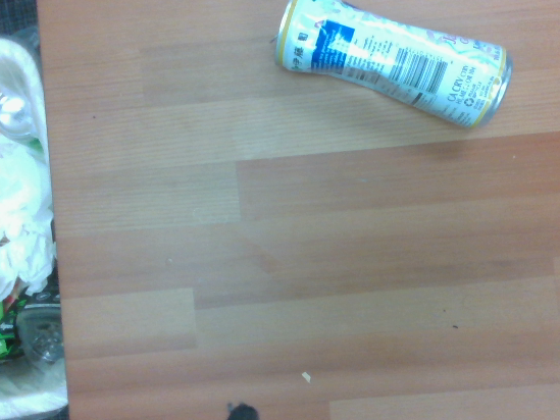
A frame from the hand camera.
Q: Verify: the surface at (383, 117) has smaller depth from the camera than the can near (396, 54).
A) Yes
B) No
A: B
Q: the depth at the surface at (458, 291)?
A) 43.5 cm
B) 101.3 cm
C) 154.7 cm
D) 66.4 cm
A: A
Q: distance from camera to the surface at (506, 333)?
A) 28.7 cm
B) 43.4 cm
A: B
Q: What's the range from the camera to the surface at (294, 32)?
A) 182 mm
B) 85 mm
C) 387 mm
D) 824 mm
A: C
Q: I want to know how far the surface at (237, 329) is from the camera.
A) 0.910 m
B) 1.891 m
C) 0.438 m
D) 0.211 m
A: C
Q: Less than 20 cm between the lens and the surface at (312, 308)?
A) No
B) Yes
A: A
